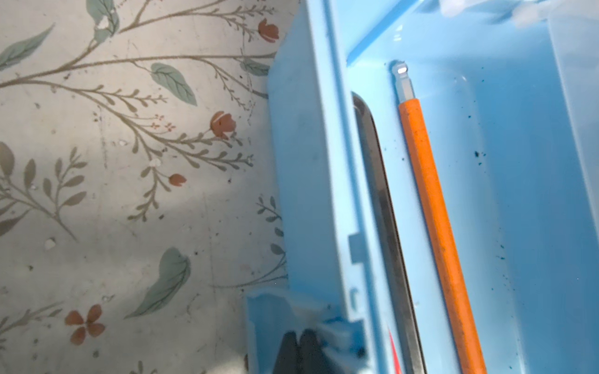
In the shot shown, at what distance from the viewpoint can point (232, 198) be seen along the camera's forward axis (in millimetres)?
140

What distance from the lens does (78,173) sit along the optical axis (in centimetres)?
12.0

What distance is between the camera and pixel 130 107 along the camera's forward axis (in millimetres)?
129

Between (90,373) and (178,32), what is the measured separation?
0.132m

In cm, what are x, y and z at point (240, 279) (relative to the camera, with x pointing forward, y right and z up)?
(13.7, -2.5, -3.7)

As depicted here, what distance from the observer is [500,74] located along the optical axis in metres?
0.176

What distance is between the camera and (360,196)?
78mm

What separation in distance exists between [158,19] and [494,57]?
175 mm

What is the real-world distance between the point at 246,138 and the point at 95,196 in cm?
6.4

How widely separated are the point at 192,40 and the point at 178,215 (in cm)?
7.5

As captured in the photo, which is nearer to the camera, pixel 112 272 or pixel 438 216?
pixel 112 272

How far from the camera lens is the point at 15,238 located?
111 mm

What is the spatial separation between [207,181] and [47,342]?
2.97 inches

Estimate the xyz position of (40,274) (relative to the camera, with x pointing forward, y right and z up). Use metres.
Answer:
(0.112, -0.092, -0.029)

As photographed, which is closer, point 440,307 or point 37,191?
point 37,191

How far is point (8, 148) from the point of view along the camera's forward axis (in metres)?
0.112

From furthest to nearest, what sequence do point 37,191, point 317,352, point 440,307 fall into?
1. point 440,307
2. point 37,191
3. point 317,352

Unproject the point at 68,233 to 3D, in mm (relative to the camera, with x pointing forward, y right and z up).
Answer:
(116, -85, -16)

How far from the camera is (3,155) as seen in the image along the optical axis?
112 mm

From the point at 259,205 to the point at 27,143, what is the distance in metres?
0.090

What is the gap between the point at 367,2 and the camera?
0.124 meters

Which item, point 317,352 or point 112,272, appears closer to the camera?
point 317,352

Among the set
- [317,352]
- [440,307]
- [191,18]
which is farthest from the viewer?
[440,307]
